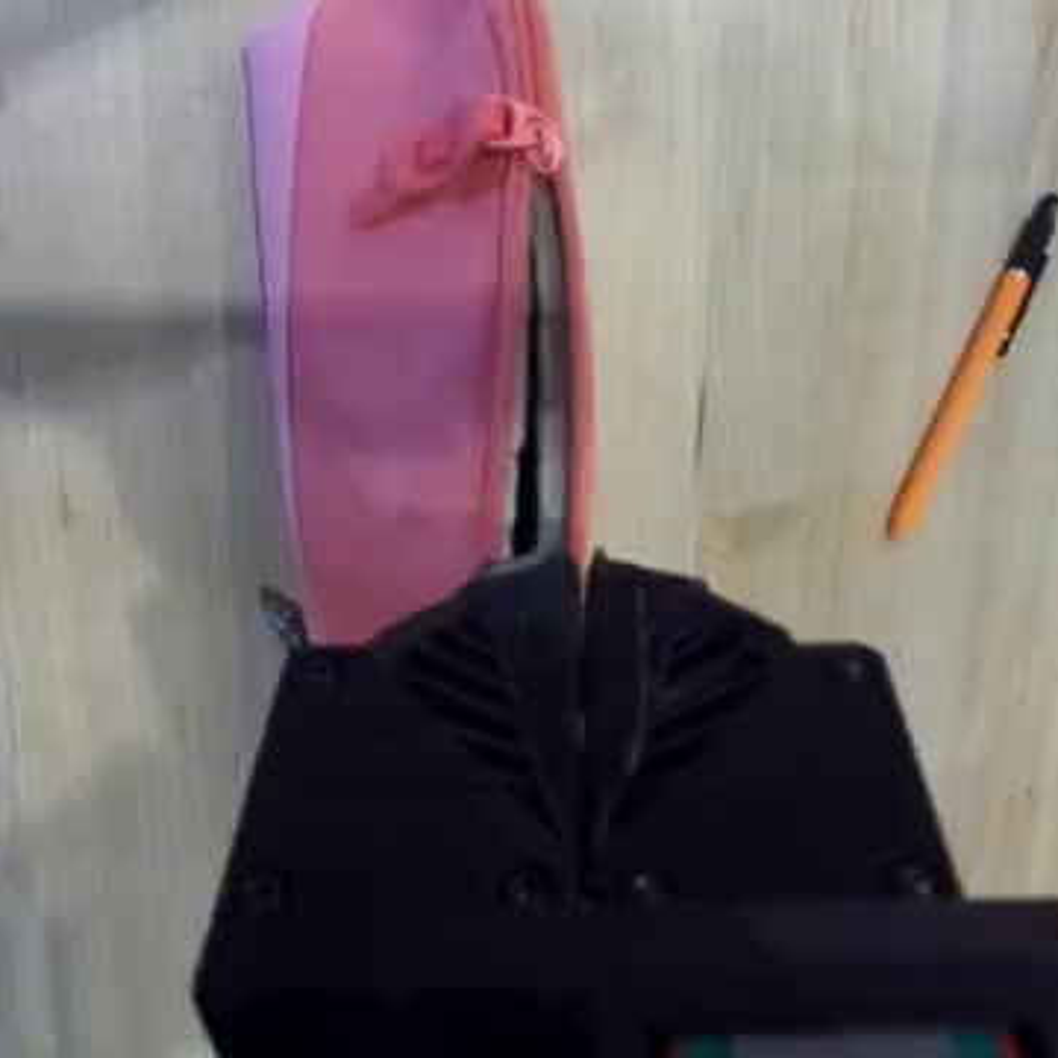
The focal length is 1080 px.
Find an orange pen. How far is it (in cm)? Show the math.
Position in the image: (965, 371)
Endpoints: (897, 539), (1056, 195)
Size in pixels = √((1056 − 897)² + (539 − 195)²) = 379 px
True size ≈ 14.7 cm
Distance from the camera = focal length × true size ÷ size in pixels = 1080 × 14.7 ÷ 379 = 41.9 cm
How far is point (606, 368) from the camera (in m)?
0.372
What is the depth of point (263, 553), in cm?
34.3
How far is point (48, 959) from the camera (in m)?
0.346
